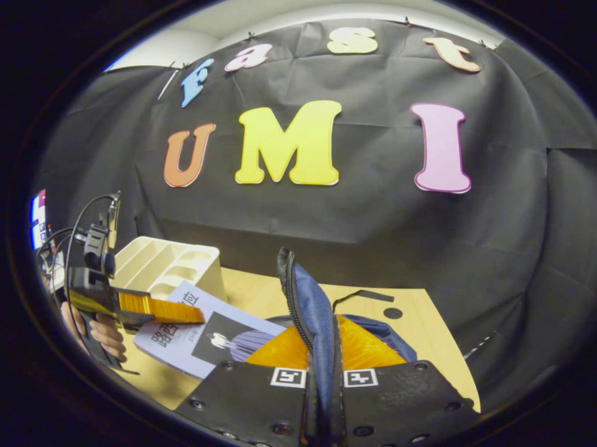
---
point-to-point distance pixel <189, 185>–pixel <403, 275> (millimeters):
877
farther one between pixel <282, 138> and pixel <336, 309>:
pixel <282, 138>
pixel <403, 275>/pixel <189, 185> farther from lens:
pixel <189, 185>
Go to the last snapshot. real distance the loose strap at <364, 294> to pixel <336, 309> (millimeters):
116
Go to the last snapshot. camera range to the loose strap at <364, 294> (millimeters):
551
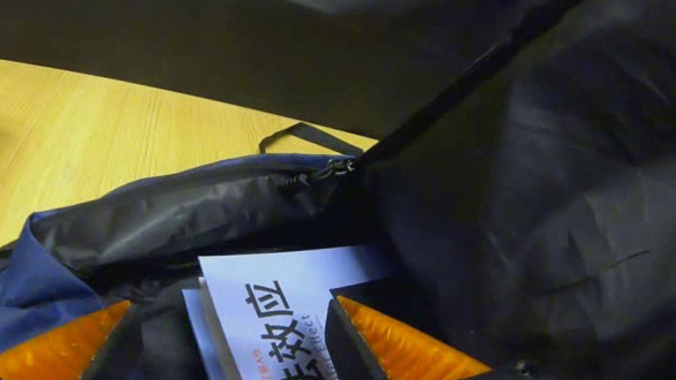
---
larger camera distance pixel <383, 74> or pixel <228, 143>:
pixel <383, 74>
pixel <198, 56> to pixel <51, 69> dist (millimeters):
197
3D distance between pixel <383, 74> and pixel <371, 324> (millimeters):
445
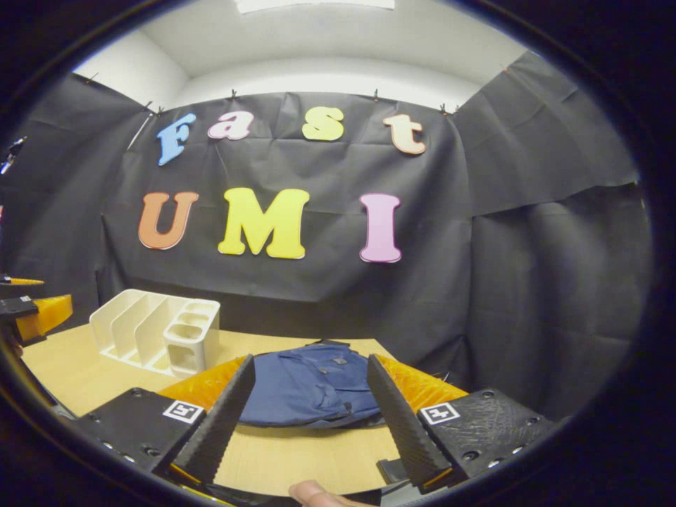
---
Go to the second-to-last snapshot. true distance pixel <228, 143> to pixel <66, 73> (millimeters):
242
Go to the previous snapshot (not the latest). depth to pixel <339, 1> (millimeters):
400
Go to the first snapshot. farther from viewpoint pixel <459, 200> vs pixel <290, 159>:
pixel <290, 159>
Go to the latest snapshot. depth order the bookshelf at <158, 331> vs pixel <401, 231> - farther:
pixel <401, 231>
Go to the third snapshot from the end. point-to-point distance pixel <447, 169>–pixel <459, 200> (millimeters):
101
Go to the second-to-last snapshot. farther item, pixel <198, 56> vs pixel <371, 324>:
pixel <198, 56>
